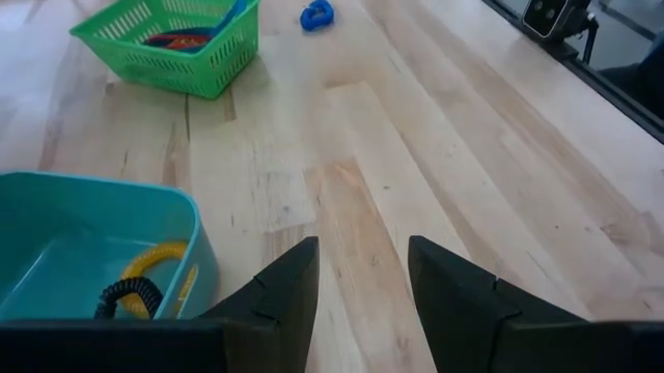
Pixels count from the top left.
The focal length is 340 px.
Q: Which object is more distant from the gripper's fingertips, the teal bin at x=81, y=223 or the black coil at x=139, y=285?
A: The teal bin.
Q: Does the teal bin at x=81, y=223 appear to the left or to the right of the green basket at x=199, y=73 in the frame?
A: Left.
Q: the spot where the yellow coil at x=169, y=250 is: what camera-relative move (left/right, up/down, forward/back) gets the teal bin at x=81, y=223 there? Use millimetres.
A: Right 67 millimeters, down 16 millimeters, back 11 millimeters.
Q: Does sliding the black coil at x=139, y=285 across to the green basket at x=199, y=73 bring it closer to the camera or take it farther from the camera?
A: Farther.
